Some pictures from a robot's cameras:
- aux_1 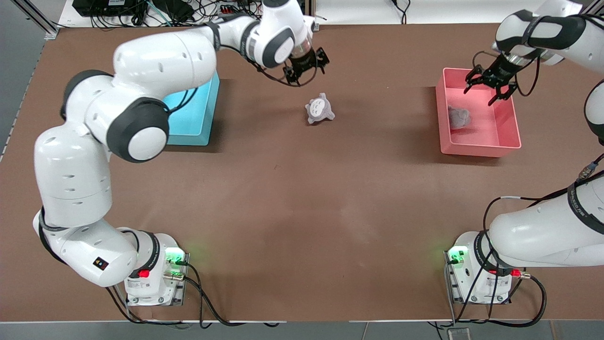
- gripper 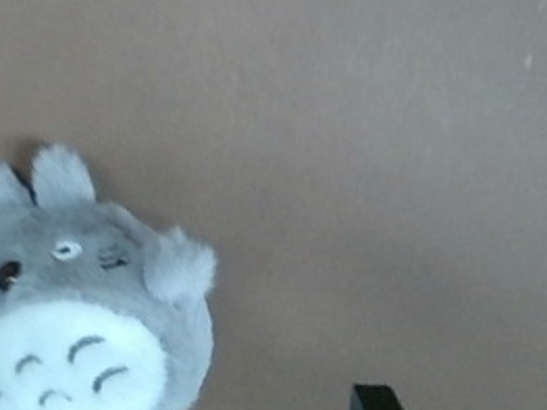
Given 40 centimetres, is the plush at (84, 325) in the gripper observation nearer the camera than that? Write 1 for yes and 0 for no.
1
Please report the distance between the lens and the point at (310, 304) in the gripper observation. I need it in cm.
34.8 centimetres
